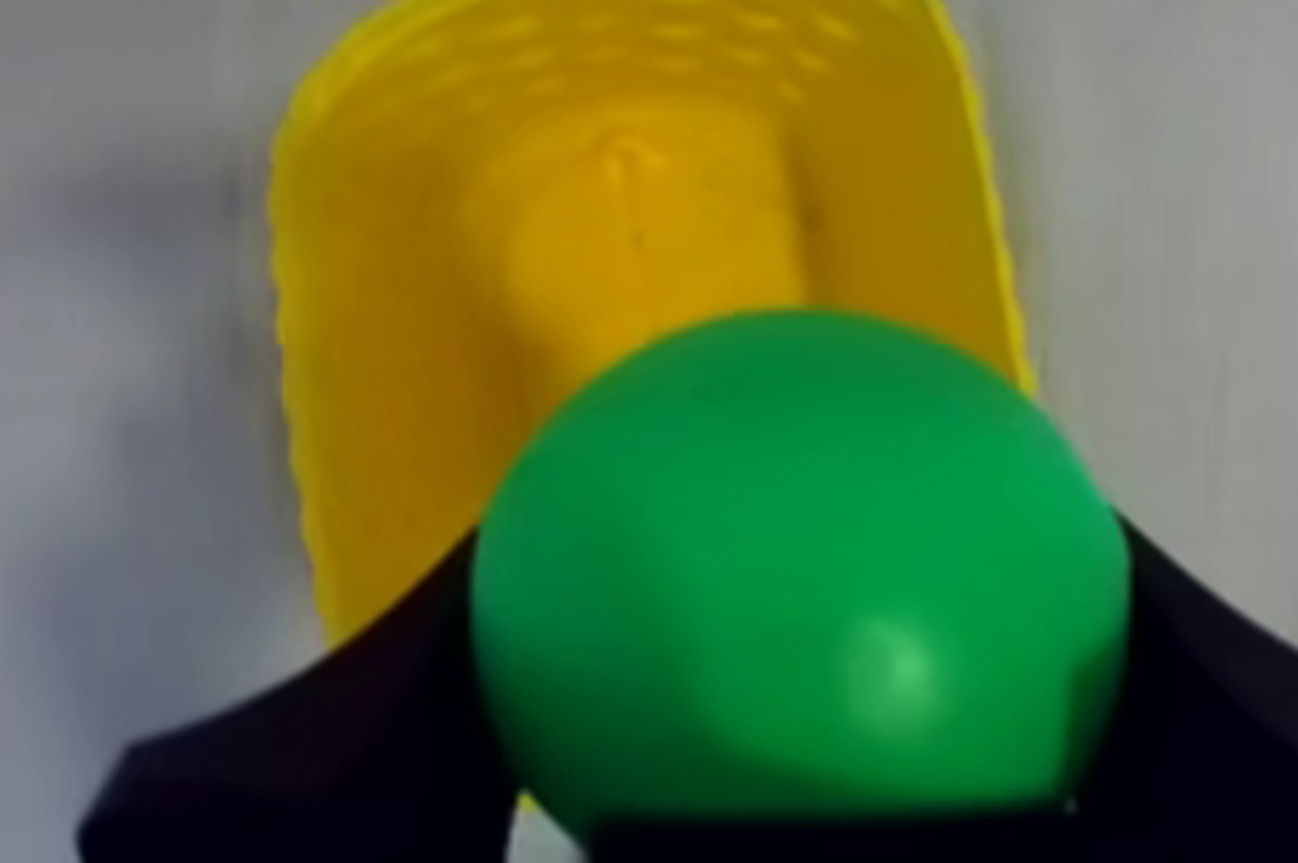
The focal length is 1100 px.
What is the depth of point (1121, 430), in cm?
39.3
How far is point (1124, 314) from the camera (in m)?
0.398
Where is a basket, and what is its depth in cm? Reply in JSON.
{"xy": [636, 139], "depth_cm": 38.2}
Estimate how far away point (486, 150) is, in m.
0.367
